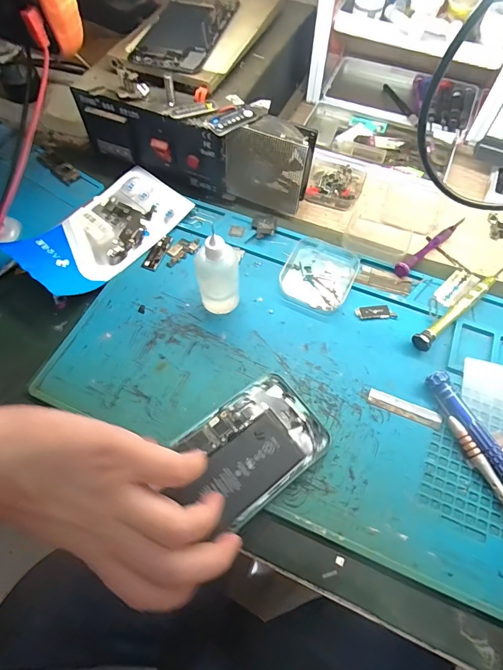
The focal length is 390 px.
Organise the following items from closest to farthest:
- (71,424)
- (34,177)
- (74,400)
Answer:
(71,424), (74,400), (34,177)

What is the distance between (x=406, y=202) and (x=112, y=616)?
1.809 ft

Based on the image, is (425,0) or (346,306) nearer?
(346,306)

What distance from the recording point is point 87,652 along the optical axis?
1.303 feet

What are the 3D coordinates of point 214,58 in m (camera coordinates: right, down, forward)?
(-0.034, -0.255, 0.350)

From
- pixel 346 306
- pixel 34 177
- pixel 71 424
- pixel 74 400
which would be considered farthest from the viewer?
pixel 34 177

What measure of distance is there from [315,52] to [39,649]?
0.722 meters

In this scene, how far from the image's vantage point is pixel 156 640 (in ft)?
1.336

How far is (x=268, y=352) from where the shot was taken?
33.0 cm

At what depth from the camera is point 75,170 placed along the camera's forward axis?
0.409m

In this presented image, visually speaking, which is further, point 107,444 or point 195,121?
point 195,121

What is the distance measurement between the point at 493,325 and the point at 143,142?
371 millimetres

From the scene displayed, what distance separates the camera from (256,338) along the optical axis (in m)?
0.336

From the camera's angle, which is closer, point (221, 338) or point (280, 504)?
point (280, 504)

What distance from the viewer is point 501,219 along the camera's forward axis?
0.406 metres

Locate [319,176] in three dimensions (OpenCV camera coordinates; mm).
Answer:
(76, -180, 433)

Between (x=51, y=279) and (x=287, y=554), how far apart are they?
11.33 inches

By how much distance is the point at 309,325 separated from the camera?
342 mm

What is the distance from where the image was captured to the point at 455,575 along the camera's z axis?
255mm

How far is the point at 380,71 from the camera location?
523 mm

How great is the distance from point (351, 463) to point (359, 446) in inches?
0.58

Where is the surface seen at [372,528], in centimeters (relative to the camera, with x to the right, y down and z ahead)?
(8.3, 13.3, 26.9)

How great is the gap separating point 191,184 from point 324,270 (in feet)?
0.550
